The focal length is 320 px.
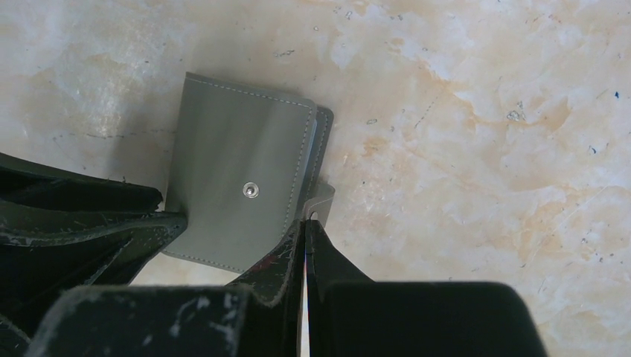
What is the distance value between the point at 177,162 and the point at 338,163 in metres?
0.090

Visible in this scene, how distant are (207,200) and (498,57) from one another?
18.3cm

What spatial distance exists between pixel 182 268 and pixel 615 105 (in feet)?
0.930

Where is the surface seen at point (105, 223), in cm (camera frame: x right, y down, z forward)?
(-8.3, 1.7, 12.6)

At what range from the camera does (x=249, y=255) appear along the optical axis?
0.182 meters

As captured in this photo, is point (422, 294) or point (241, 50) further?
point (241, 50)

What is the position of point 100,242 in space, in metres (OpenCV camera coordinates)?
(-0.086, 0.025, 0.128)

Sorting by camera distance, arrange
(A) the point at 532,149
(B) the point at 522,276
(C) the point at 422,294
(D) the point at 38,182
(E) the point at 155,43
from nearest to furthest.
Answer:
1. (C) the point at 422,294
2. (D) the point at 38,182
3. (E) the point at 155,43
4. (A) the point at 532,149
5. (B) the point at 522,276

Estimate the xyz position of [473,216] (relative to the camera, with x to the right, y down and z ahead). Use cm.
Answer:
(10.1, 2.3, 20.4)

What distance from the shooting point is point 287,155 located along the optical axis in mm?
164

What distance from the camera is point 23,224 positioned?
95mm

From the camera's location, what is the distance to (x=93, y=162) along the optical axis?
0.603ft

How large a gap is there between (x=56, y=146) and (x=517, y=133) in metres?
0.270

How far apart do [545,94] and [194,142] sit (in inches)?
8.02

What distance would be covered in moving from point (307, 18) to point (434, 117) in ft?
0.299

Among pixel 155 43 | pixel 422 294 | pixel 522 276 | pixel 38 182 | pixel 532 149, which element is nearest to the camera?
pixel 422 294

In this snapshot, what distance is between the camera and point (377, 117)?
7.35 inches

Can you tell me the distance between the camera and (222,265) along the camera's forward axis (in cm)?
18.5

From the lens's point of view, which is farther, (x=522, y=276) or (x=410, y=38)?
(x=522, y=276)

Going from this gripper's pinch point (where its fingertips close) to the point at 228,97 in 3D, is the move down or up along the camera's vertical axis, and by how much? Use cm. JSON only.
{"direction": "up", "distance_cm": 6.2}

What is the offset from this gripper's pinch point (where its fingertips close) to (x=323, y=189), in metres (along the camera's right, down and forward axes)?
(0.008, -0.015, 0.045)

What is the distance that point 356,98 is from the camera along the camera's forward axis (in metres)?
0.184

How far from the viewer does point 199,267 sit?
0.202 metres

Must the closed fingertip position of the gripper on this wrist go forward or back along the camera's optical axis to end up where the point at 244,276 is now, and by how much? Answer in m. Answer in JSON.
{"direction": "back", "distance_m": 0.066}

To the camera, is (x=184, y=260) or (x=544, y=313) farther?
(x=544, y=313)

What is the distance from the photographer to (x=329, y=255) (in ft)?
0.325

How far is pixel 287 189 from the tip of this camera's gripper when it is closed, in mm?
28
